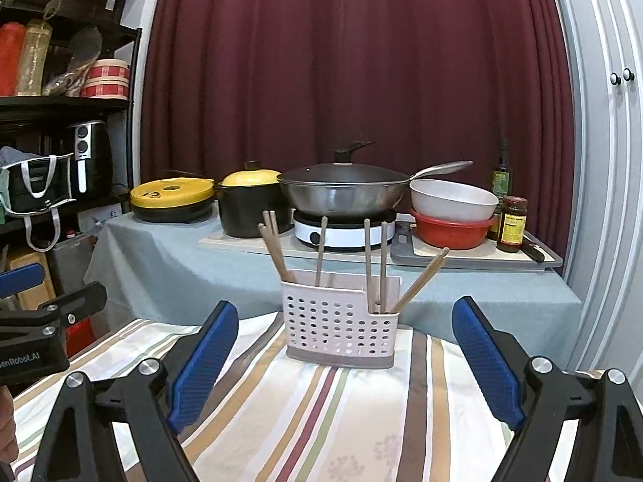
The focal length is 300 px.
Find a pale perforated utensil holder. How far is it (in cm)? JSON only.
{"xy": [330, 325], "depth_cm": 44.4}
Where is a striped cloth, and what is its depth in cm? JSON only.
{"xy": [290, 444], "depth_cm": 29.4}
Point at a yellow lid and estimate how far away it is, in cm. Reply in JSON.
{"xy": [174, 192], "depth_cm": 82.4}
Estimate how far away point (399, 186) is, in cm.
65.1
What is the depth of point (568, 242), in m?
0.810
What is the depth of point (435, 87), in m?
0.929
